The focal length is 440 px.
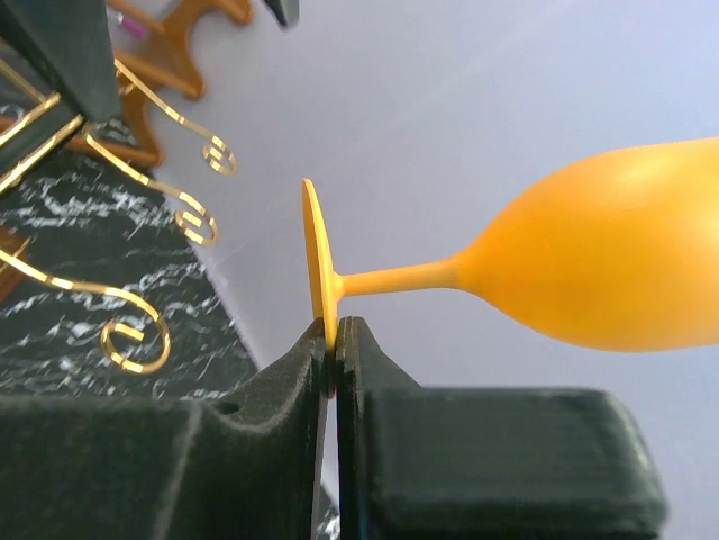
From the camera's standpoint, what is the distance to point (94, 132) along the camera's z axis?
0.682 meters

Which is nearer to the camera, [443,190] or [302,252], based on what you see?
[443,190]

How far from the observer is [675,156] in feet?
0.482

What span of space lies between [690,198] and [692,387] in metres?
0.563

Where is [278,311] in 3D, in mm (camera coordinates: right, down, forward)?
(-138, 62, 742)

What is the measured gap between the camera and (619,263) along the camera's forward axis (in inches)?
5.43

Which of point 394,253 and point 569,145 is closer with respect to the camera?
point 569,145

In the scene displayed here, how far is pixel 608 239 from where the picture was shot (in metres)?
0.139

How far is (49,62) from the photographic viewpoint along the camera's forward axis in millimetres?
136

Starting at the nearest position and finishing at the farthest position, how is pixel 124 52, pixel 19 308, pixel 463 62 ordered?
pixel 19 308 < pixel 463 62 < pixel 124 52

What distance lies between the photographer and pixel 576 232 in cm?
14.2

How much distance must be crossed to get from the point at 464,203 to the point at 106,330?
49.1 cm

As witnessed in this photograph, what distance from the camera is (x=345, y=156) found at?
0.677 metres

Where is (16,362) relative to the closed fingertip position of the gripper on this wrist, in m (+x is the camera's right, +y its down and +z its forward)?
(-0.335, 0.072, 0.286)

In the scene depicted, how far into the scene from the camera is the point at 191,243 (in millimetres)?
751

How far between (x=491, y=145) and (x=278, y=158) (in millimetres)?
330

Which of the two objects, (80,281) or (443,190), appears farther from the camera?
(443,190)

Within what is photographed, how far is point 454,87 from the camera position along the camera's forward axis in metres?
0.613

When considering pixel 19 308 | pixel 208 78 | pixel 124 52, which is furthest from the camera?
pixel 208 78

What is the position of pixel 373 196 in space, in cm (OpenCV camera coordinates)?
(2.0, -11.8, 67.0)

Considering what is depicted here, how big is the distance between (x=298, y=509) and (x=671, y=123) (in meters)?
0.650

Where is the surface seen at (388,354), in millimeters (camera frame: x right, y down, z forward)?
(44, 126, 694)

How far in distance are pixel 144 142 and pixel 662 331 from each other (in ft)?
2.663

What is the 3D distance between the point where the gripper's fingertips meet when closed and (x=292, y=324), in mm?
600

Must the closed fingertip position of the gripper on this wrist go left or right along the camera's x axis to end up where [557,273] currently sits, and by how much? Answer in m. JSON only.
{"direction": "right", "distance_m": 0.073}

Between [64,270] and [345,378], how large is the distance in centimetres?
56.3

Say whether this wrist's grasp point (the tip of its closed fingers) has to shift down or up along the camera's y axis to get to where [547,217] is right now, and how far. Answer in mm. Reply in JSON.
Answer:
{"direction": "up", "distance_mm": 36}
